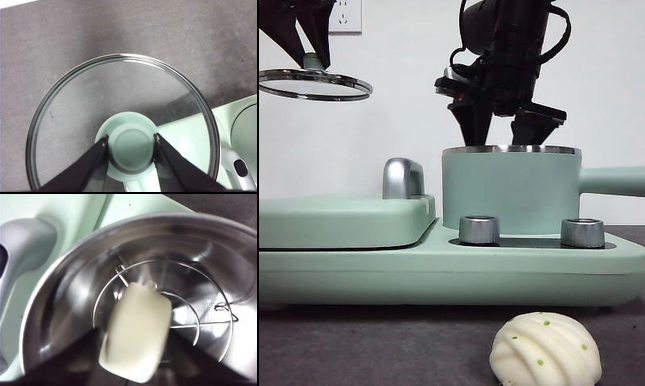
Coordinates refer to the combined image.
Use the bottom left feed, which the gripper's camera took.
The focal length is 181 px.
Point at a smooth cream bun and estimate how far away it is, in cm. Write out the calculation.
Position in the image: (136, 326)
Edge pixels: (108, 321), (166, 339)
Span in the image = √((166 − 108)² + (339 − 321)²) = 61 px
Actual span ≈ 3.5 cm
Depth = focal length × actual span ÷ span in the image = 181 × 3.5 ÷ 61 = 10.4 cm
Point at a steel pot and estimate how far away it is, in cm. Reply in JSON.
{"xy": [60, 282], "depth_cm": 10.2}
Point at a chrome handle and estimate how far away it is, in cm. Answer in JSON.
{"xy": [24, 246], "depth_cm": 10.9}
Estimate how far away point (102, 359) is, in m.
0.100
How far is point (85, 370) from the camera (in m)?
0.096
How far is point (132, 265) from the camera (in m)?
0.136
